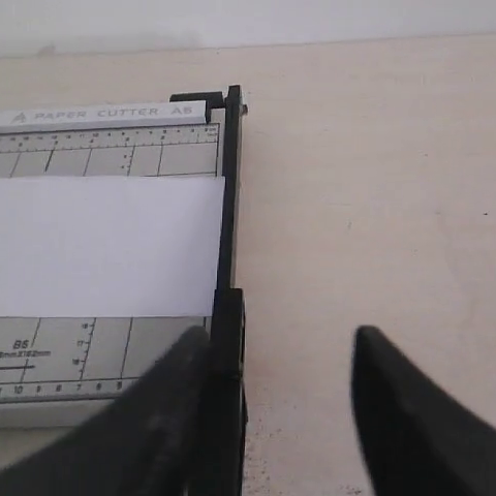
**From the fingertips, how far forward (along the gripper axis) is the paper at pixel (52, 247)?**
7.4 inches

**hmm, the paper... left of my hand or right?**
Left

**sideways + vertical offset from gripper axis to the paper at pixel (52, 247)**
5.5 inches to the left; 1.9 inches down

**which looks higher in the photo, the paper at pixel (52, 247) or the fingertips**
The paper at pixel (52, 247)

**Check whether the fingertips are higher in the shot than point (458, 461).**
Yes

